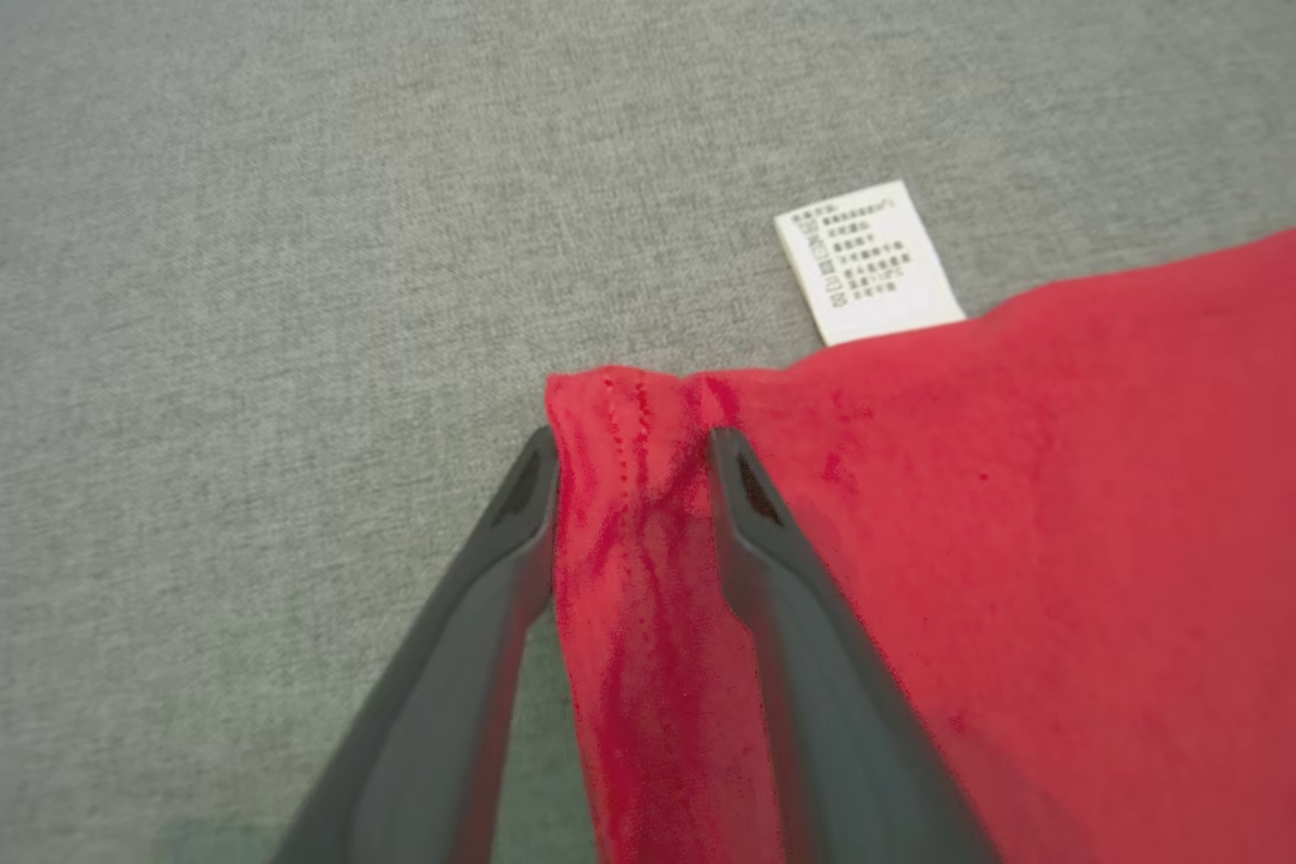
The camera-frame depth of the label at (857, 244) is 109 millimetres.
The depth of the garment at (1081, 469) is 97 millimetres.
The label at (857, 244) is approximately 26 millimetres in width.
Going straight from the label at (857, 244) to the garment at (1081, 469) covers 55 millimetres.
